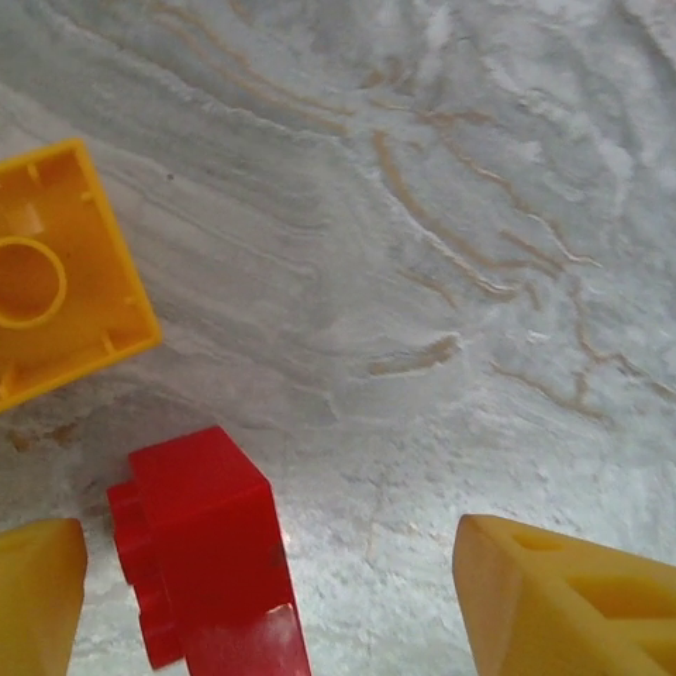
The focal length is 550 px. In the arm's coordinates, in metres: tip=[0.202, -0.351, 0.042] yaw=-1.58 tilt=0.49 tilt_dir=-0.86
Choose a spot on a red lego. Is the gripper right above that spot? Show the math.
Red lego: pixel (203, 541)
Spot straight below the gripper: (266, 546)
Error right in the picture: about -0.012 m
Error up in the picture: about 0.007 m
Picture right, in the arm's axes = (cos(yaw), sin(yaw)) = (cos(-1.58), sin(-1.58)) = (-0.009, -1.000)
Picture up, in the arm's axes = (-sin(yaw), cos(yaw)) = (1.000, -0.009)
Move = error right * picture right + error up * picture up = -0.012 * (-0.009, -1.000) + 0.007 * (1.000, -0.009) = (0.007, 0.012) m
New position = tip + move = (0.202, -0.351) + (0.007, 0.012) = (0.209, -0.339) m
Length of the move = sqrt(0.007^2 + 0.012^2) = 0.014 m
Lined up (within 0.02 m)? 0.014 < 0.02, so yes
